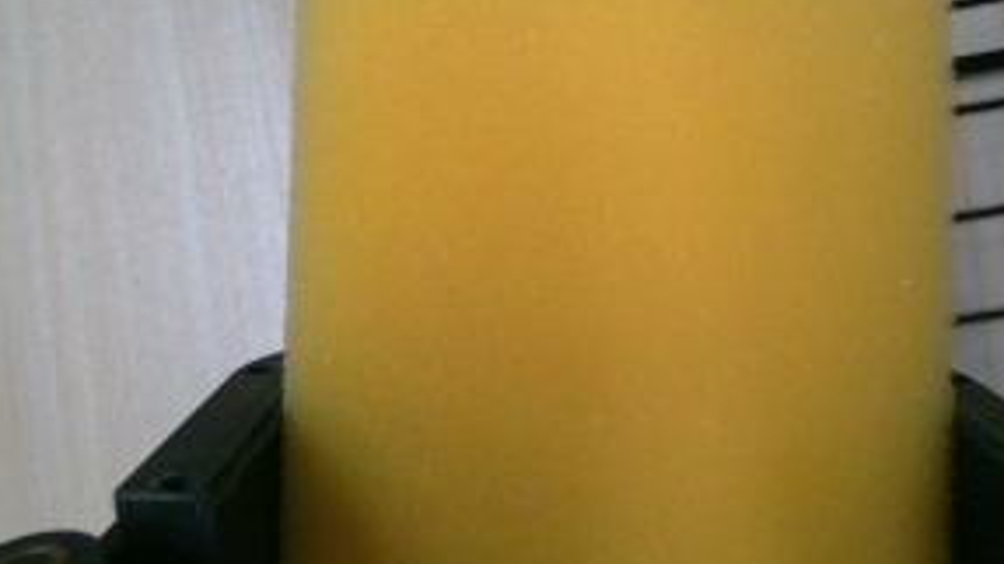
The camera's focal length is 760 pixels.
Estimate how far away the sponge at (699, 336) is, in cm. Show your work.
Physical size ≈ 6.6 cm
Opposite edges: (292, 336), (946, 336)
Apparent size = 946 − 292 = 654 px
Depth = focal length × physical size / apparent size = 760 × 6.6 / 654 = 7.7 cm
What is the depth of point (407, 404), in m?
0.072
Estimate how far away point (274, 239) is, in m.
0.172
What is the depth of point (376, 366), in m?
0.073
